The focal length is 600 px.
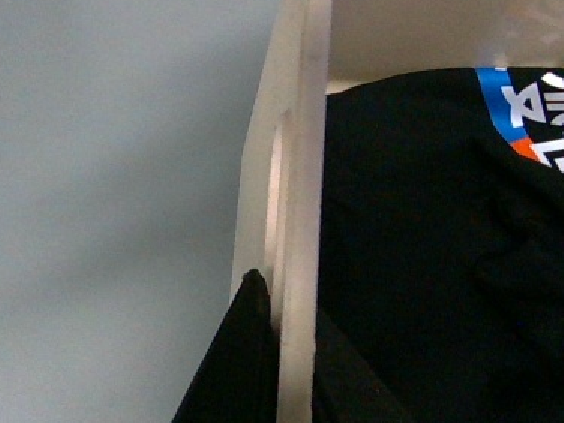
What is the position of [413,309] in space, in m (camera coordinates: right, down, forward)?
(0.057, 0.043, 0.279)

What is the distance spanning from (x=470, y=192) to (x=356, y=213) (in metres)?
0.057

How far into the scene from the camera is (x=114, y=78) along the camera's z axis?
1.327 ft

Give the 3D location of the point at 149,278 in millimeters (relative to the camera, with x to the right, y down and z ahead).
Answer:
(-85, 43, 378)

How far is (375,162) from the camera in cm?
29.4

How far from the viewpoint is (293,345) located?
0.253 feet

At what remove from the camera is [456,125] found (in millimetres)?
301

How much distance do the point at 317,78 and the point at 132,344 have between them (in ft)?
1.064

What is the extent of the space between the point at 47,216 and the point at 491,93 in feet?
0.893

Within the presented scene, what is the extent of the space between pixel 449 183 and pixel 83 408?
0.247m

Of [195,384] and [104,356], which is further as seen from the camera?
[104,356]

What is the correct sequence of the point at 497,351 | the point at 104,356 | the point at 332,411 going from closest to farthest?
the point at 332,411
the point at 497,351
the point at 104,356

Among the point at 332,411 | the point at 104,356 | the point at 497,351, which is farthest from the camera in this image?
the point at 104,356

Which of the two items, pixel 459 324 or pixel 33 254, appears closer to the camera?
pixel 459 324

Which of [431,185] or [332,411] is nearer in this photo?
[332,411]

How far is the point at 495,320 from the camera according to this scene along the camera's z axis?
0.927 ft

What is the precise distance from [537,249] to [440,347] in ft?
0.210

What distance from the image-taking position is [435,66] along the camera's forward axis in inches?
11.81

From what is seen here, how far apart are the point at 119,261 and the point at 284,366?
321 millimetres

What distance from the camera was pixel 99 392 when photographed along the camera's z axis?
0.359 m

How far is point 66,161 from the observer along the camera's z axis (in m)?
0.387

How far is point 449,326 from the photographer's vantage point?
0.279 meters

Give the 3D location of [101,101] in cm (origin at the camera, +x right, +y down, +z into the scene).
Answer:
(-12.5, -7.6, 39.9)
